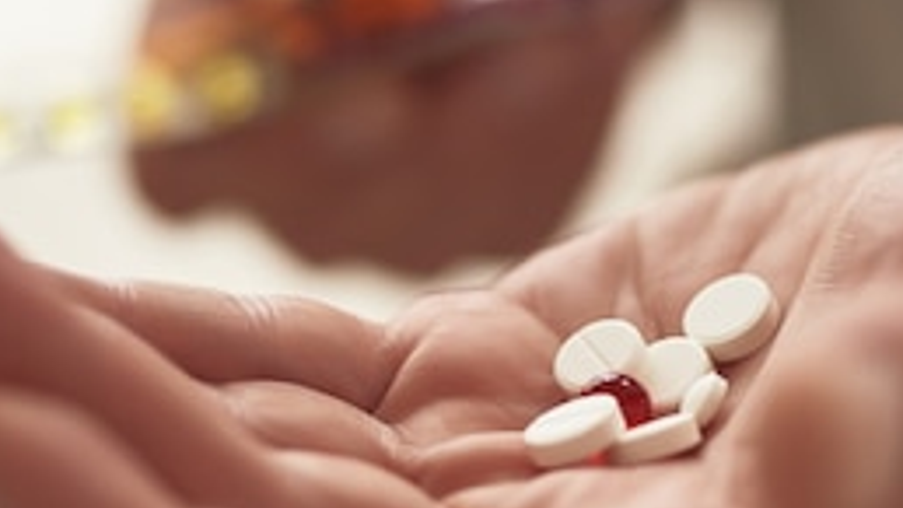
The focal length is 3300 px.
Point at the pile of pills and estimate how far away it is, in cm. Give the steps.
Location: (649, 380)
Opposite edges: (530, 457), (775, 299)
Apparent size = √((775 − 530)² + (457 − 299)²) = 292 px
True size ≈ 3.4 cm
Distance = focal length × true size ÷ apparent size = 3300 × 3.4 ÷ 292 = 38.4 cm
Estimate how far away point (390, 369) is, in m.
0.39
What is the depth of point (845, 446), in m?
0.32
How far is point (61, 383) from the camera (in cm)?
34.5
